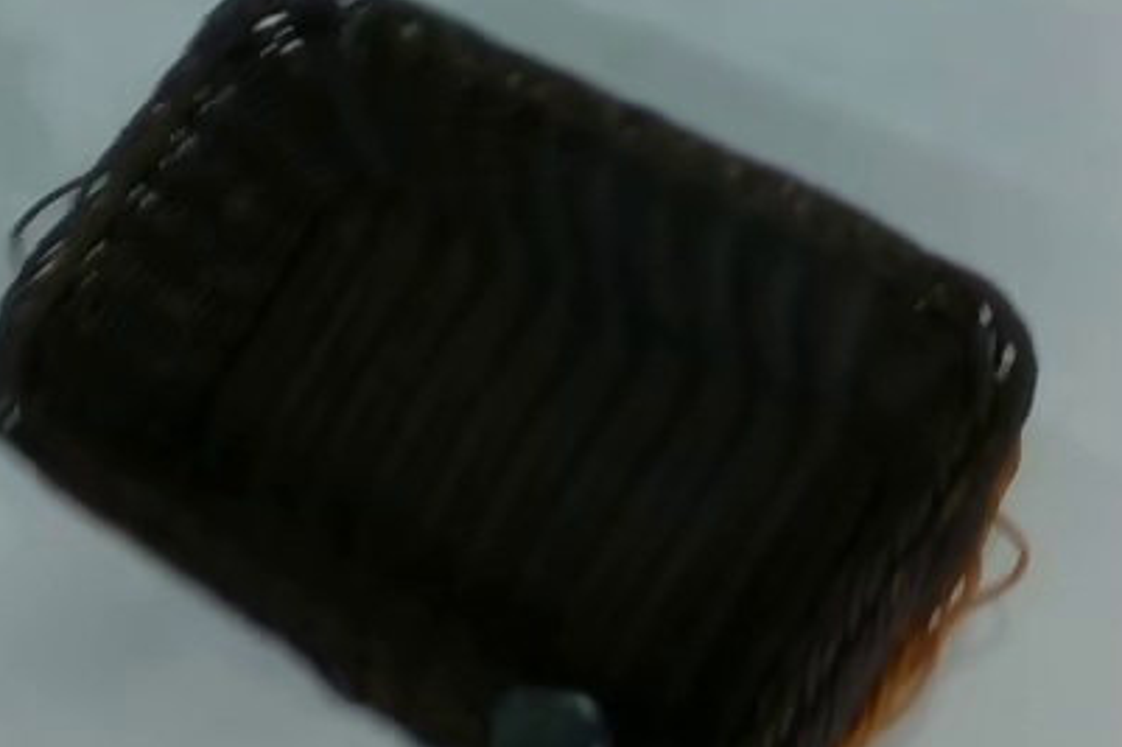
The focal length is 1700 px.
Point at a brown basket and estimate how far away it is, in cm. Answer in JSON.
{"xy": [927, 647], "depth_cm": 51.3}
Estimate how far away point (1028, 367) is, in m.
0.49
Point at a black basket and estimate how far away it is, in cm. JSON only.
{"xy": [535, 415], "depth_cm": 64.1}
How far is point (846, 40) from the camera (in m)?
0.70
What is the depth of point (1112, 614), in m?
0.60
